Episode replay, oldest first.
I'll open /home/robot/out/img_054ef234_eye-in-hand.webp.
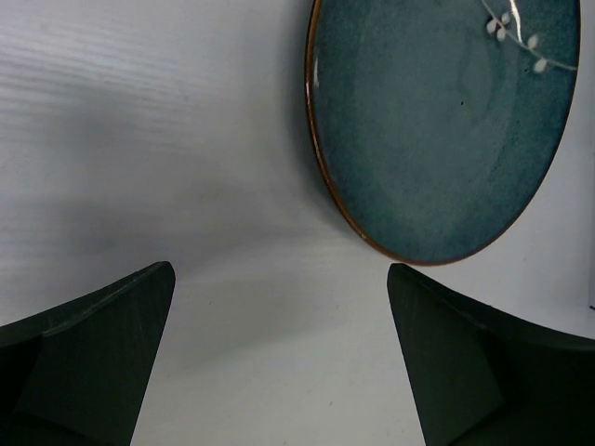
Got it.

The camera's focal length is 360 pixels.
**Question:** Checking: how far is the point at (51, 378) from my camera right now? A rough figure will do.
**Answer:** Somewhere near 76 millimetres.

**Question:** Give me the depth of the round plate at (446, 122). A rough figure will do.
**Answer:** Roughly 226 millimetres.

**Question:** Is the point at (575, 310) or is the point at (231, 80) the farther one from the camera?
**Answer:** The point at (575, 310) is deeper.

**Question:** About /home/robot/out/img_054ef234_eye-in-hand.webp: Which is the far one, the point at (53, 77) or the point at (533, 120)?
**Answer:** The more distant is the point at (533, 120).

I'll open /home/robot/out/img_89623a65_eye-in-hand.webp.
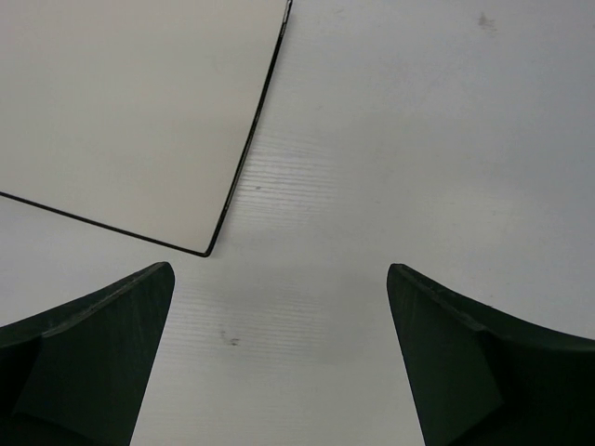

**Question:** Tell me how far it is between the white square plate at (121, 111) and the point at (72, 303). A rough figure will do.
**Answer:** It's about 234 millimetres.

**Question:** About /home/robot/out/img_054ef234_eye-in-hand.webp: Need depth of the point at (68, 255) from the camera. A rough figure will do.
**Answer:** Maybe 152 millimetres.

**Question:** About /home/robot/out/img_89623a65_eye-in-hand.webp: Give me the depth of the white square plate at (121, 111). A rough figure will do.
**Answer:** It's roughly 288 millimetres from the lens.

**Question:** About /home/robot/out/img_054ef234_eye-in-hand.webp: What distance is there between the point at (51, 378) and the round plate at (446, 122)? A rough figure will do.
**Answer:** I'd say 232 millimetres.

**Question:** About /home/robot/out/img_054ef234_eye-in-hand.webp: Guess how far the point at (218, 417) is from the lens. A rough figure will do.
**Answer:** I'd say 210 millimetres.

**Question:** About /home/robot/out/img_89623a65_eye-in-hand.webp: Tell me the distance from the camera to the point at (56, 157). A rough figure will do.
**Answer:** Estimated at 284 millimetres.

